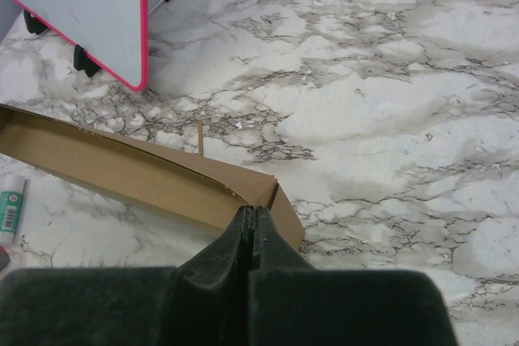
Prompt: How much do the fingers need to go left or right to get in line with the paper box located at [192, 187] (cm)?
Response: 3.4 centimetres left

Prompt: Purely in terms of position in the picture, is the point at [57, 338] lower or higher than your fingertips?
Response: Lower

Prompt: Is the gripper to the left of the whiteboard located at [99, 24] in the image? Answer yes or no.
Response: No

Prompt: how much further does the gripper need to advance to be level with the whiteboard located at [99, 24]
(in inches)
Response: 10.9 inches

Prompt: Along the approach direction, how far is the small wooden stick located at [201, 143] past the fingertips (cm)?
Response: 16.1 centimetres

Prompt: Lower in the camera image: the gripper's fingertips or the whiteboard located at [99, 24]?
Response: The gripper's fingertips

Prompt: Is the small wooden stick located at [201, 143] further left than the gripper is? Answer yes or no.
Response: Yes

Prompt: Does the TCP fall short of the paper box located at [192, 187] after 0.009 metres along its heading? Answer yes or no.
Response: Yes

